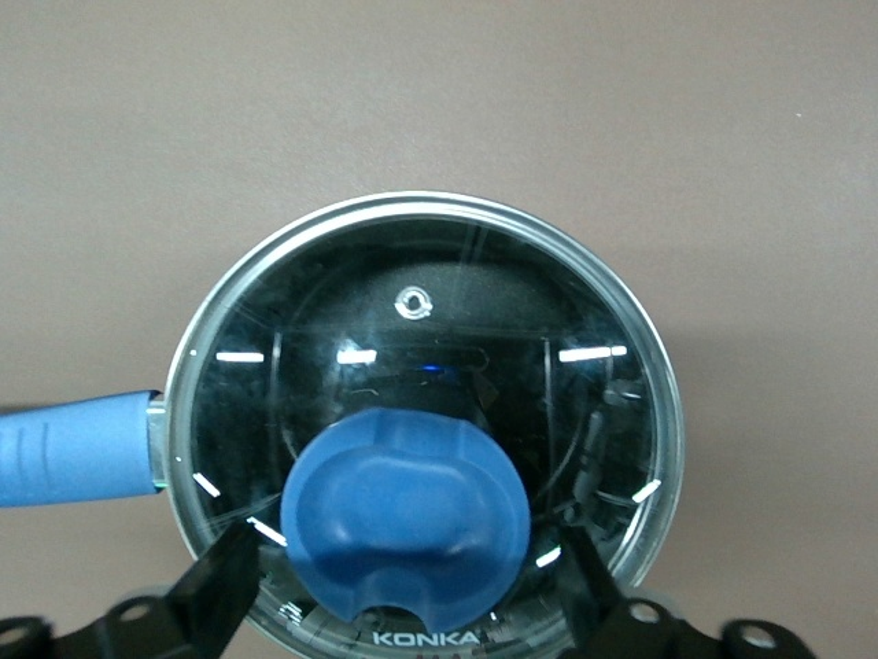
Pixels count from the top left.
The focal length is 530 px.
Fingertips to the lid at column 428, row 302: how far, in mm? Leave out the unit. 73
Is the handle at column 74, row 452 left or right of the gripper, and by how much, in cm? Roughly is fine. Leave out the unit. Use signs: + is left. 12
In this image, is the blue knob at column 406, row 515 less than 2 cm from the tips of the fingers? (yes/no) No.
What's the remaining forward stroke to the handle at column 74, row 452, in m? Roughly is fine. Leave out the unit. 0.03
